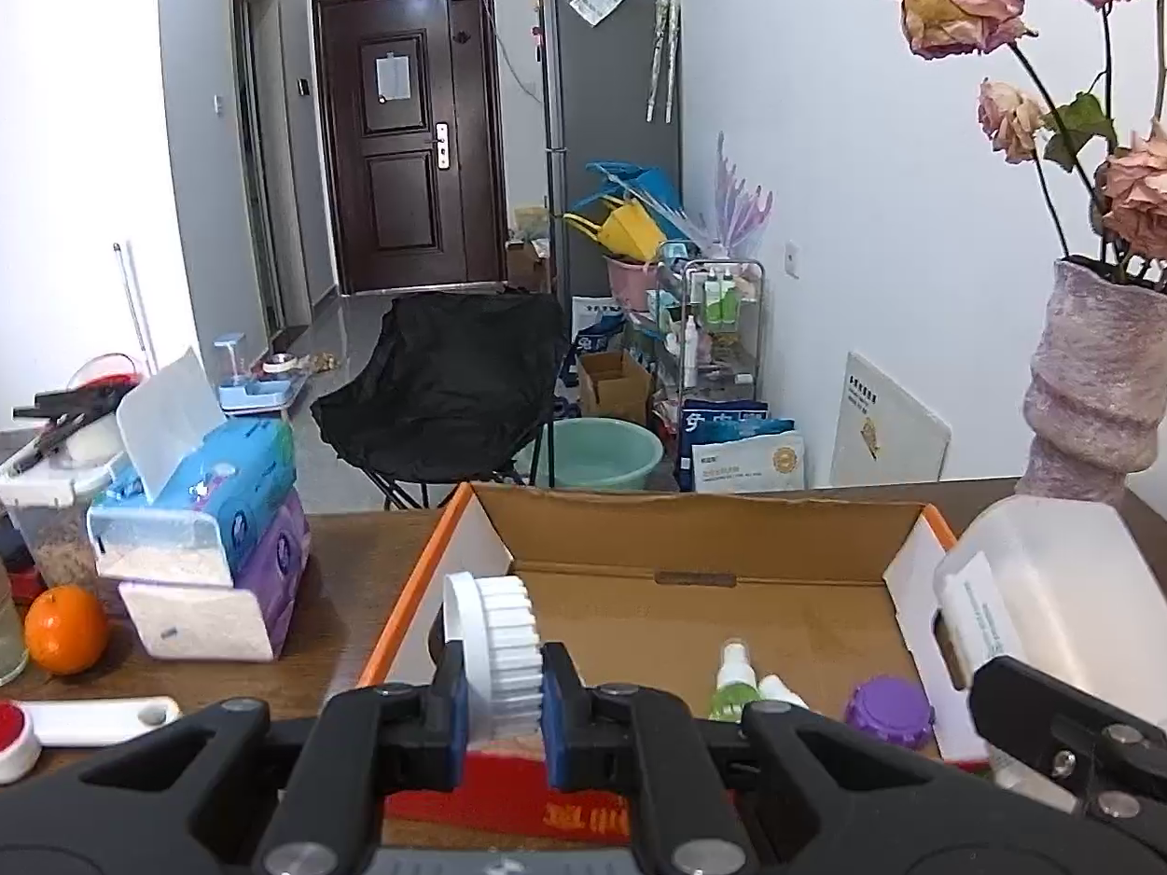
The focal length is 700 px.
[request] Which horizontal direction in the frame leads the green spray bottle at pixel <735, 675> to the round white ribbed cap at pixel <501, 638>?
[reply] left
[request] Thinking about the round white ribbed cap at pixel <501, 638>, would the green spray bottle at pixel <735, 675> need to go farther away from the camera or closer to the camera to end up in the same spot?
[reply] closer
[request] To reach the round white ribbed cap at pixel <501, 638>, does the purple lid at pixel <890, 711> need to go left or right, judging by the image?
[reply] left
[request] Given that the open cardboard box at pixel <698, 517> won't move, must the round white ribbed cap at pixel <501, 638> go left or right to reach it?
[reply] right
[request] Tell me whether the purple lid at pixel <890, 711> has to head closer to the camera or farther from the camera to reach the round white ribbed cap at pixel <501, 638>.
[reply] closer
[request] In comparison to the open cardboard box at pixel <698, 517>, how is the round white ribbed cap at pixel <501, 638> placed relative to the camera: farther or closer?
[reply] closer
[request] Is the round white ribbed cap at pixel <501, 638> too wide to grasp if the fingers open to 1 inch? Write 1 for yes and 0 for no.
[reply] 0
